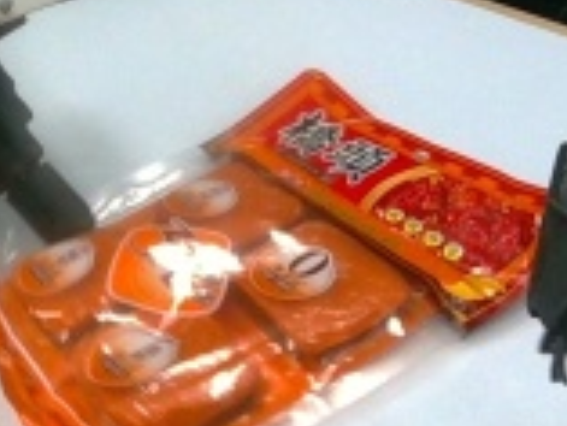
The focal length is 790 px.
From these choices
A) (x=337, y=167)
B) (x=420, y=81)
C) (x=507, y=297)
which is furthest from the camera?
(x=420, y=81)

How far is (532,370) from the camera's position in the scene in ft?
1.09

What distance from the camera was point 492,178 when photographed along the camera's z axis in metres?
0.40

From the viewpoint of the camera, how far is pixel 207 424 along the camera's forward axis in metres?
0.31

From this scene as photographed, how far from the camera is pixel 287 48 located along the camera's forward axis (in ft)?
1.84

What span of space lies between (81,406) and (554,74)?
36.5cm

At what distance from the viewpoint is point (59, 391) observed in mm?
309

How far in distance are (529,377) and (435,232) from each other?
0.08 meters

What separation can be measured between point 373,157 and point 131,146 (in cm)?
14.6

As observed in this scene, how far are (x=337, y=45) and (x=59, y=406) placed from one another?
0.35 metres

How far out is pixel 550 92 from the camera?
0.50 m

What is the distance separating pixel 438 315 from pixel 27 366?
0.575 feet

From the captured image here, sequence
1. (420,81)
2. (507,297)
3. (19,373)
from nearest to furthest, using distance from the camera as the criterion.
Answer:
(19,373), (507,297), (420,81)

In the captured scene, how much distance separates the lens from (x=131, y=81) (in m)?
0.53

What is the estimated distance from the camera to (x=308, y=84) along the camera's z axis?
47.0cm

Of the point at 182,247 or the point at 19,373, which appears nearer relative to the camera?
the point at 19,373

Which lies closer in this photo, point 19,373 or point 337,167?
point 19,373

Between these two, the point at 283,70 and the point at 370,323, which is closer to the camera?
the point at 370,323

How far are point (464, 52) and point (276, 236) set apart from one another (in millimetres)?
242

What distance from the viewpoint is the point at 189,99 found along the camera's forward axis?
51.0cm

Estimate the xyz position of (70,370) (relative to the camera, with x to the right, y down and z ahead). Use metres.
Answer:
(-0.087, 0.064, 0.315)

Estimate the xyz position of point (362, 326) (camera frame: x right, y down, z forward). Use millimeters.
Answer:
(31, 47, 344)

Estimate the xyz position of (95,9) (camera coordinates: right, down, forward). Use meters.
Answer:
(-0.158, -0.172, 0.635)
